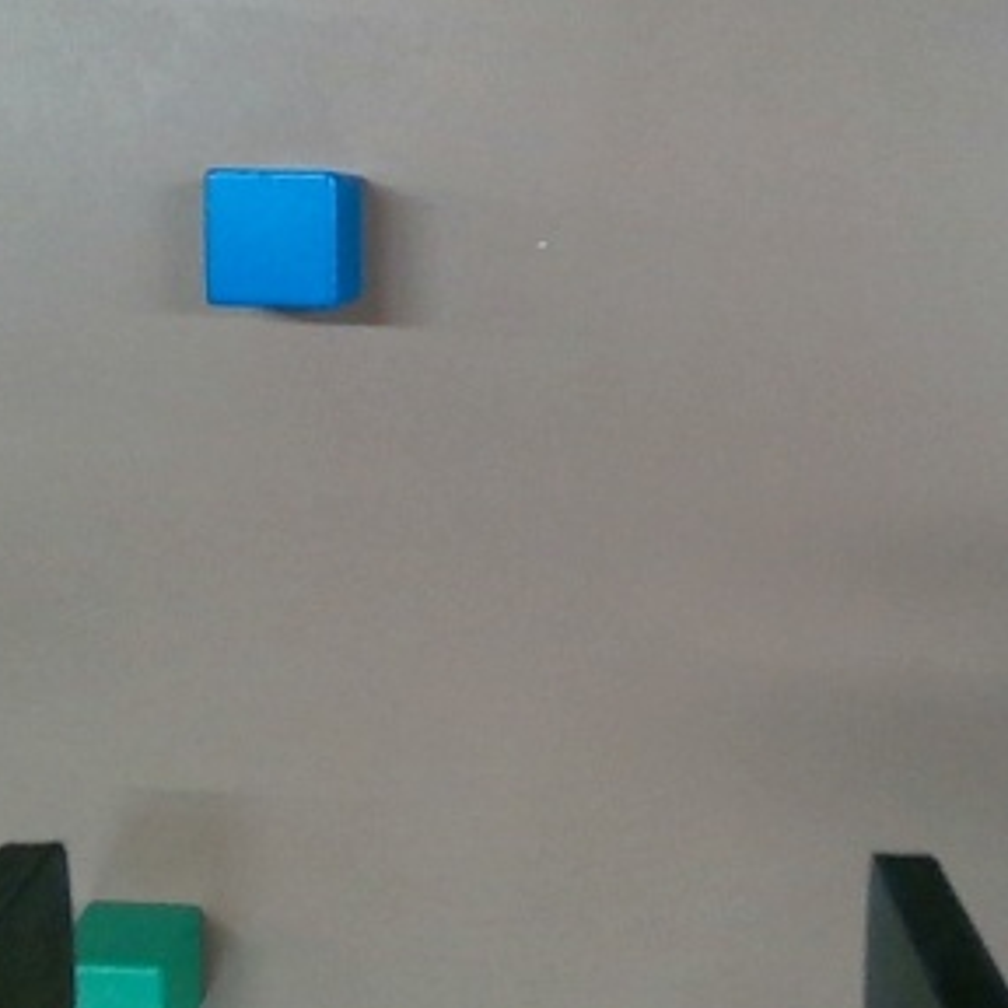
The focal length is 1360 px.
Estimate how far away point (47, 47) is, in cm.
53.3
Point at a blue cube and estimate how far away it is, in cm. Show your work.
Location: (278, 222)
Edges: (204, 239), (362, 239)
Size in the image = 362 - 204 = 158 px
True size ≈ 5.7 cm
Distance = focal length * true size / size in the image = 1360 * 5.7 / 158 = 49.1 cm
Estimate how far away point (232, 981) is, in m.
0.589
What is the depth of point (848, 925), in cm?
57.9
